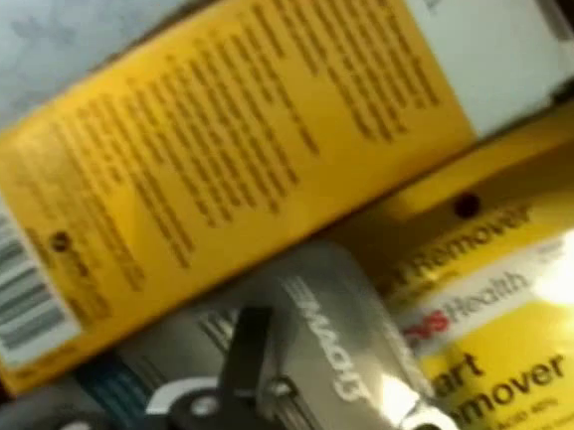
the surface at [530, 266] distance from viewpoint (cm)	16.0
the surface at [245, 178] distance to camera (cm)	14.6
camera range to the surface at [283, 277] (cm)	15.4
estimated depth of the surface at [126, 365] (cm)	16.5
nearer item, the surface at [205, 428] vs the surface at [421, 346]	surface at [205, 428]
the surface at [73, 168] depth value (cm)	15.0
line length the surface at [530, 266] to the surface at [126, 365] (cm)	9.3
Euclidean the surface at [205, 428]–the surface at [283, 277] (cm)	5.0
